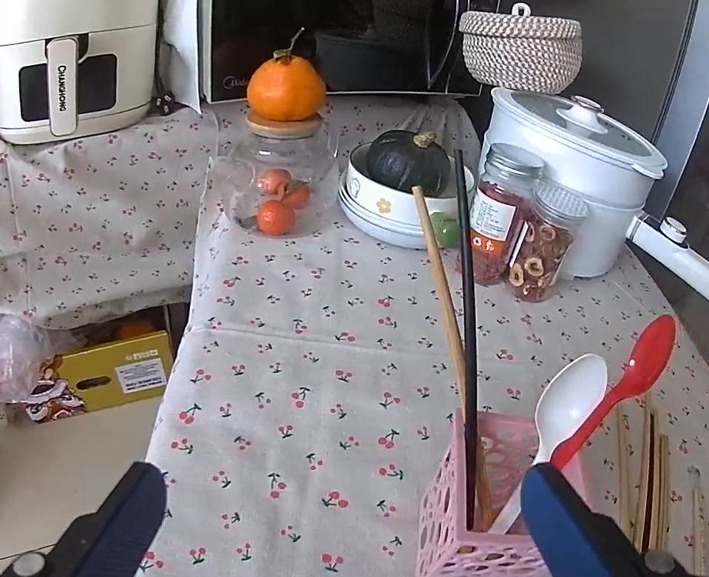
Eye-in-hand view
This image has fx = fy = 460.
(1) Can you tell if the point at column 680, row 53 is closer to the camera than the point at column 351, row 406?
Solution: No
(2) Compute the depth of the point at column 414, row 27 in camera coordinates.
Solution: 58.0 centimeters or so.
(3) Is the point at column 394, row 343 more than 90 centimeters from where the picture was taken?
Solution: No
